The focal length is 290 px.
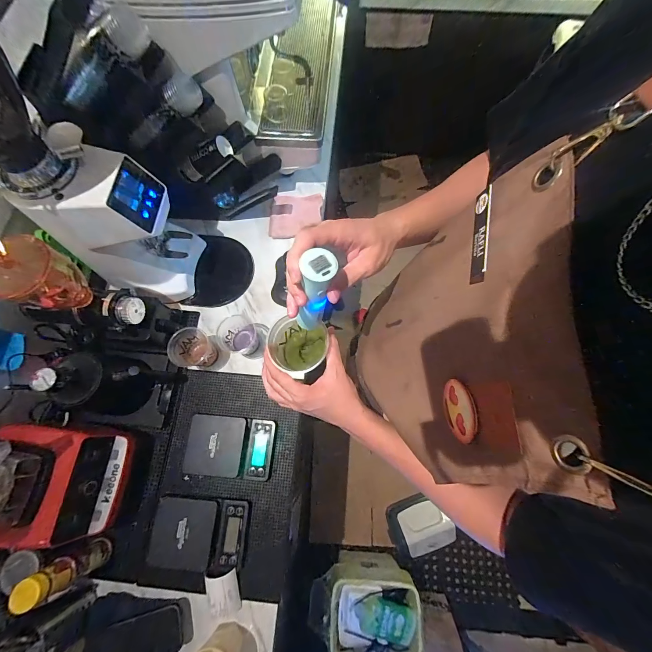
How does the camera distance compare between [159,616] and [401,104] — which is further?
[401,104]

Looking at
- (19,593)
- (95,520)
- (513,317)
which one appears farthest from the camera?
(95,520)

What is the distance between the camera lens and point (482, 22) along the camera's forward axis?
1148 mm

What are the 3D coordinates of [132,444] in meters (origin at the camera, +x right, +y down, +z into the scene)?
(-0.428, 0.262, 0.654)

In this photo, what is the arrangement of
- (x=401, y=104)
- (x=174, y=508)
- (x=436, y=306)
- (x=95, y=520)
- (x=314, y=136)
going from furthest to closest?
(x=401, y=104)
(x=314, y=136)
(x=174, y=508)
(x=95, y=520)
(x=436, y=306)

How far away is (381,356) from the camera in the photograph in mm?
398

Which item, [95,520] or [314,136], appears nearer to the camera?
[95,520]

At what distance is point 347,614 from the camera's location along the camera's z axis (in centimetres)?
91.8

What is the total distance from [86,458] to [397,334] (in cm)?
60.9

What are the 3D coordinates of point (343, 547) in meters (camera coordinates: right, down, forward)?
(0.073, 0.934, 1.245)

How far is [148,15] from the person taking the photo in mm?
507

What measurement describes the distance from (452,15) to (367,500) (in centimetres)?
196.5

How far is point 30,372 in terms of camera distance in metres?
0.604

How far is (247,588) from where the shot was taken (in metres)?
0.583

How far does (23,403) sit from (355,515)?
1159mm

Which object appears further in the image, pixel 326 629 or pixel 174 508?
pixel 326 629

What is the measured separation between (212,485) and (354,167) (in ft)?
5.914

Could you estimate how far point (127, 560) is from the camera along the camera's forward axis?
0.596 metres

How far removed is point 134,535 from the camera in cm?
60.7

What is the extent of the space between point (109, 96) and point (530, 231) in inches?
28.72

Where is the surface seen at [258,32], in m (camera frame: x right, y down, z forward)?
(-0.121, -0.522, 0.525)

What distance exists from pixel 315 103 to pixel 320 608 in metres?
1.493

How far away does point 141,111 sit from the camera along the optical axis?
57.8 cm
